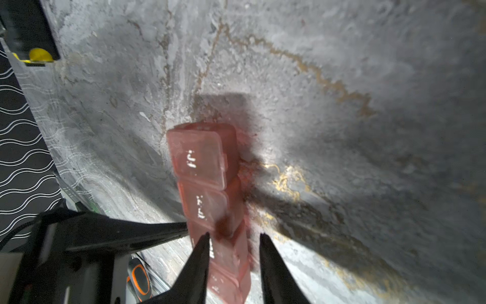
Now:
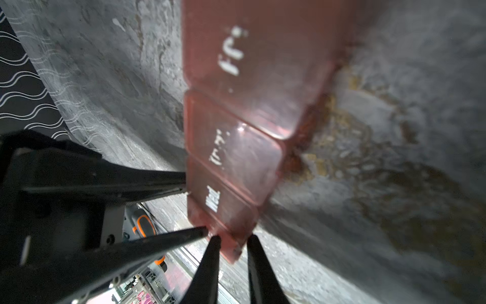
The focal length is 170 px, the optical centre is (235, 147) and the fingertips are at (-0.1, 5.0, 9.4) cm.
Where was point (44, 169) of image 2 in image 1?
[82, 232]
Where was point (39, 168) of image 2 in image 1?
[78, 231]
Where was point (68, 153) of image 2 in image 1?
[98, 217]
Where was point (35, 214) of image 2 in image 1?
[72, 268]
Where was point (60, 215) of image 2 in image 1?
[86, 268]
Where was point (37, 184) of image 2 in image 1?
[77, 244]
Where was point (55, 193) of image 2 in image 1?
[88, 250]
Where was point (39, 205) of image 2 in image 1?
[74, 261]
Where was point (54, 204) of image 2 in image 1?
[83, 258]
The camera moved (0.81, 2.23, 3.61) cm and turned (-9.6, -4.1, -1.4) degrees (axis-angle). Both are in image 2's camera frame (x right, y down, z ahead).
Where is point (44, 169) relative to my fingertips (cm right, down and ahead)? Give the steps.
Match in image 1: (82, 232)
Lens distortion: small
Without the rotation = (82, 232) rotated by (9.6, 4.1, 1.4) degrees = (110, 192)
Parallax in x = 110 - 44 = 66 px
Pixels from centre = 110 - 235 = -125 px
Depth = (focal length · move right - pixels from centre · move ahead) / parallax = (170 · 0.81 - (-125) · 3.61) / 66 = (137.7 - (-451.25)) / 66 = 588.95 / 66 = 8.9 cm
Right of the camera = (x - centre x) · depth / focal length = (44 - 235) · 8.9 / 170 = -10.0 cm
Down from the camera = (y - centre y) · depth / focal length = (169 - 147) · 8.9 / 170 = 1.2 cm
From the fingertips = (right, down, depth) - fingertips = (-10.0, 1.2, 8.9) - (-0.1, 5.0, 9.4) = (-9.9, -3.8, -0.5) cm
If I closed now, would that point be between the fingertips? no
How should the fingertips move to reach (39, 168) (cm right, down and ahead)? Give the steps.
Match in image 1: (78, 231)
Lens distortion: small
Without the rotation = (78, 231) rotated by (9.6, 4.1, 1.4) degrees = (106, 191)
Parallax in x = 106 - 39 = 67 px
Pixels from centre = 106 - 235 = -129 px
Depth = (focal length · move right - pixels from centre · move ahead) / parallax = (170 · 0.81 - (-129) · 3.61) / 67 = (137.7 - (-465.69)) / 67 = 603.39 / 67 = 9.0 cm
Right of the camera = (x - centre x) · depth / focal length = (39 - 235) · 9.0 / 170 = -10.4 cm
Down from the camera = (y - centre y) · depth / focal length = (168 - 147) · 9.0 / 170 = 1.1 cm
From the fingertips = (right, down, depth) - fingertips = (-10.4, 1.1, 9.0) - (-0.1, 5.0, 9.4) = (-10.3, -3.9, -0.4) cm
If I closed now, would that point be between the fingertips? no
